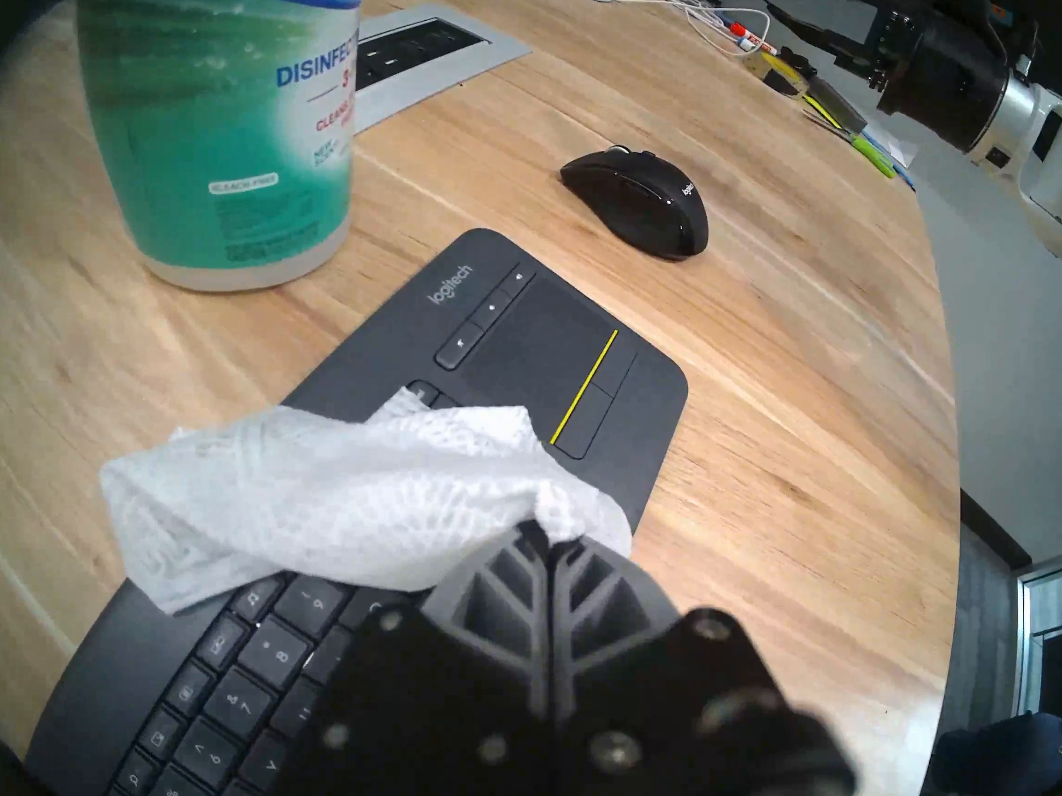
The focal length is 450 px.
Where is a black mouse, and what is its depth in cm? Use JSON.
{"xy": [639, 194], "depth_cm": 26.6}
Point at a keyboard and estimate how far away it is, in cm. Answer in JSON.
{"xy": [200, 765], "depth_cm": 9.5}
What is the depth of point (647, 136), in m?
0.371
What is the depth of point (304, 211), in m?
0.167
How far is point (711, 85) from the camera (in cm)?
50.3
